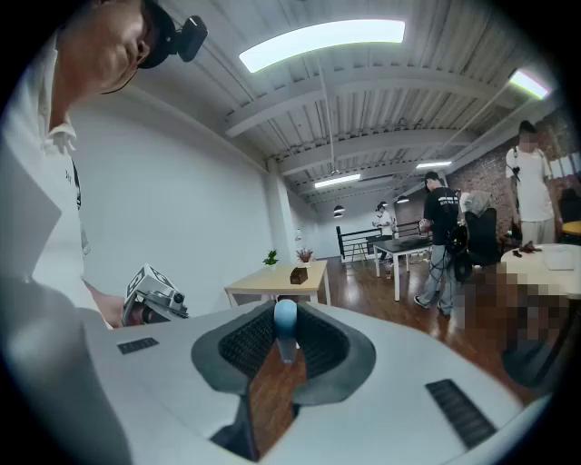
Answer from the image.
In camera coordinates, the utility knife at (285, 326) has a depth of 4 inches.
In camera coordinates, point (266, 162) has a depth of 91 inches.
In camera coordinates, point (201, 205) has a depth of 44 inches.
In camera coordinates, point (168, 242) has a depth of 32 inches.
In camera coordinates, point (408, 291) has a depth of 59 inches.
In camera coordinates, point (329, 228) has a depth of 187 inches.
